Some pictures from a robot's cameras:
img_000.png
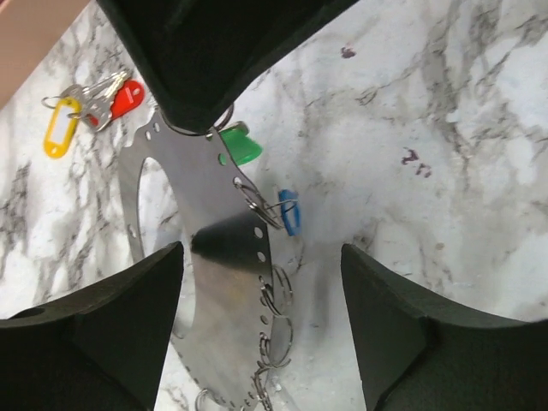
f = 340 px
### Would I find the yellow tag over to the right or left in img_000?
Left.

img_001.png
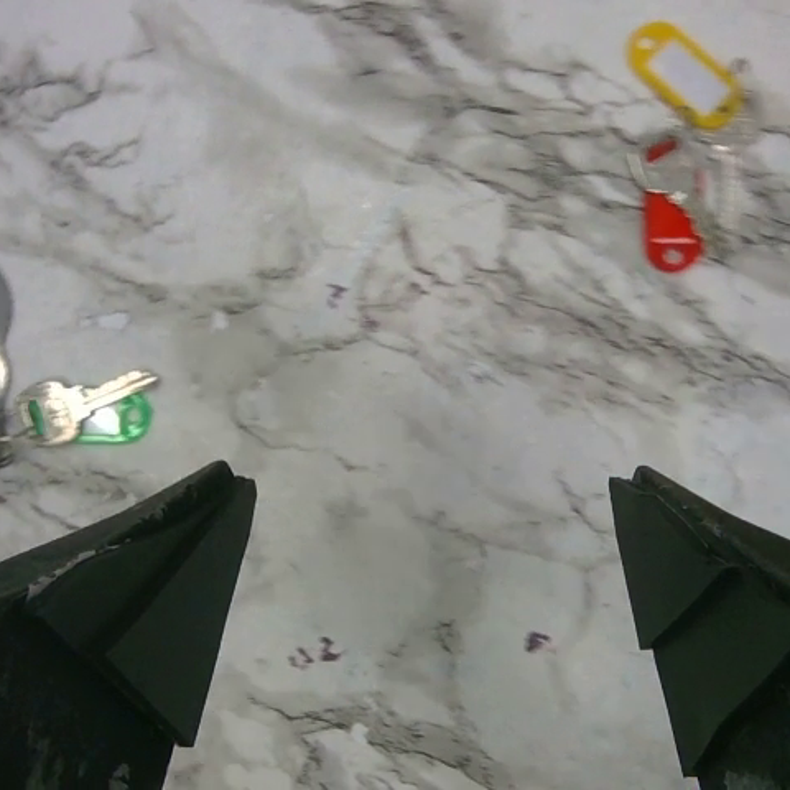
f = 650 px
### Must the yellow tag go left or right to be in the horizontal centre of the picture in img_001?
Left.

